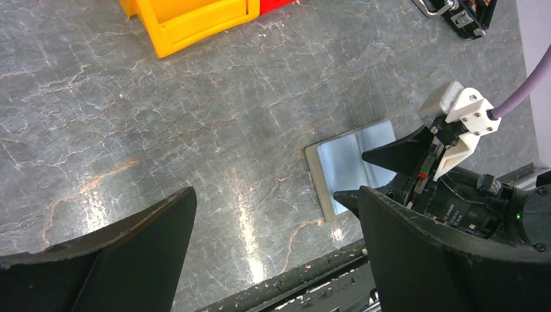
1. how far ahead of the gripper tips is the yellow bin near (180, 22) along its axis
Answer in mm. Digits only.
173
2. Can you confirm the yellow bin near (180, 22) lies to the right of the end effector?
Nope.
